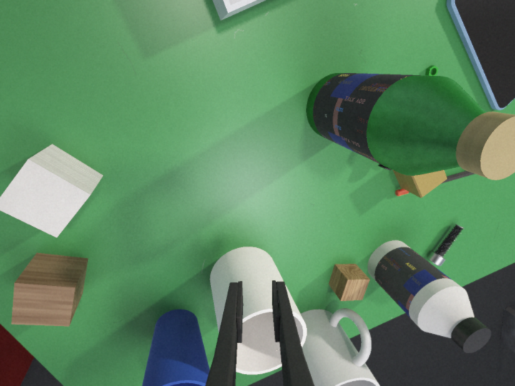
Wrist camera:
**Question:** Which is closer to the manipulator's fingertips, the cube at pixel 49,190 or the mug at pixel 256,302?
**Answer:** mug

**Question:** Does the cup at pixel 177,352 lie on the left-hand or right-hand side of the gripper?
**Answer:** left

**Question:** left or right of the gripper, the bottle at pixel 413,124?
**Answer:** right

